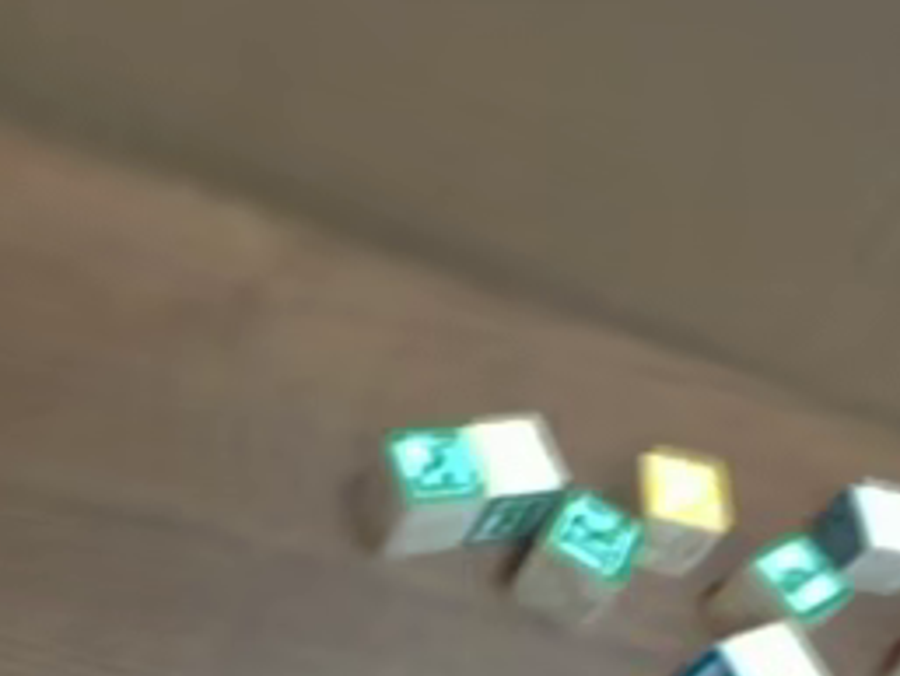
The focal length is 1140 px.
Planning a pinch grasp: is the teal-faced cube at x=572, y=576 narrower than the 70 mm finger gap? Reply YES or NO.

YES

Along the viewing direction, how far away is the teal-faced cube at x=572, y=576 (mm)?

379

